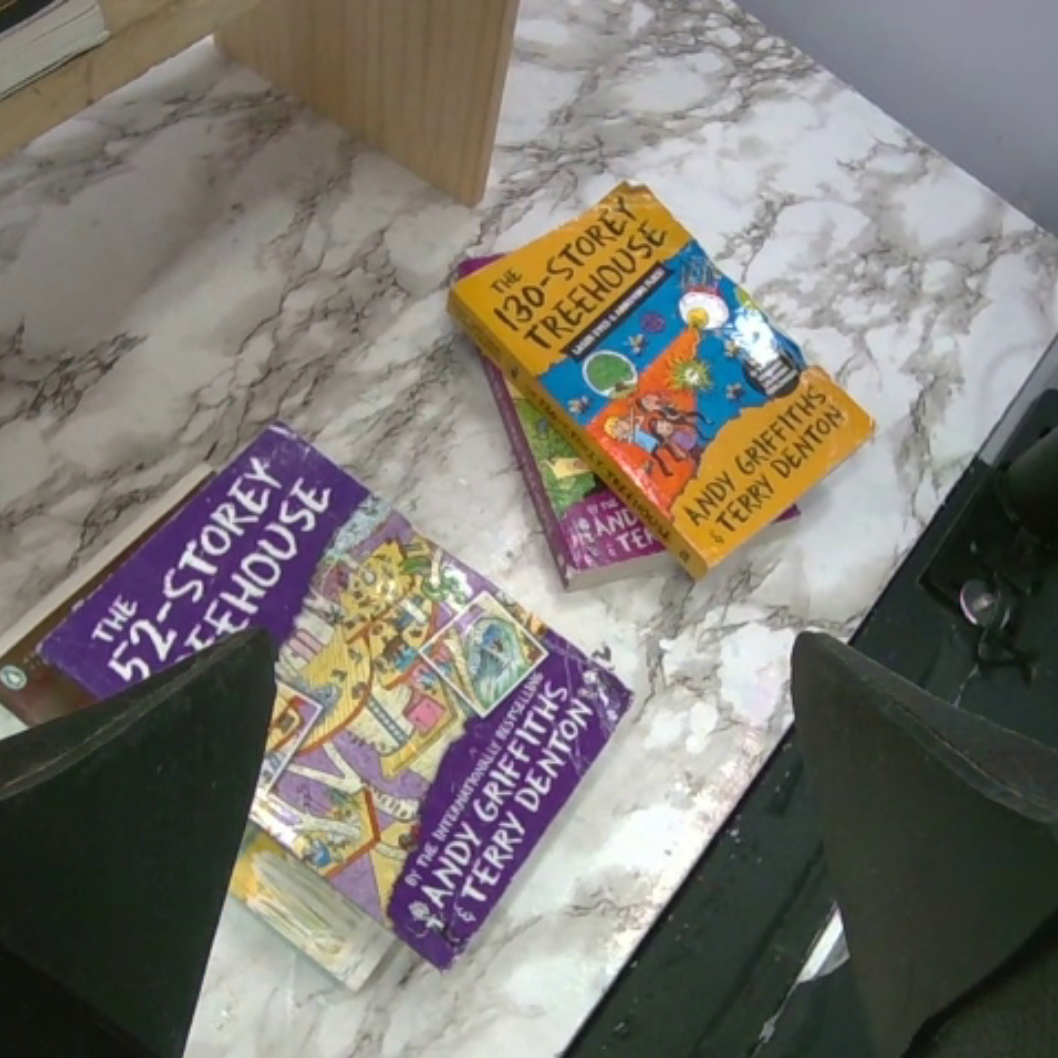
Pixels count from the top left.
- Which thirds line could the orange-yellow book at pixel x=693, y=408 reach without crossing the centre of the frame: right or left?
= right
- To push the purple book at pixel x=439, y=724 away from the orange-yellow book at pixel x=693, y=408, should I put my hand on the right or left side of the purple book at pixel x=439, y=724, as seen from the camera?
= right
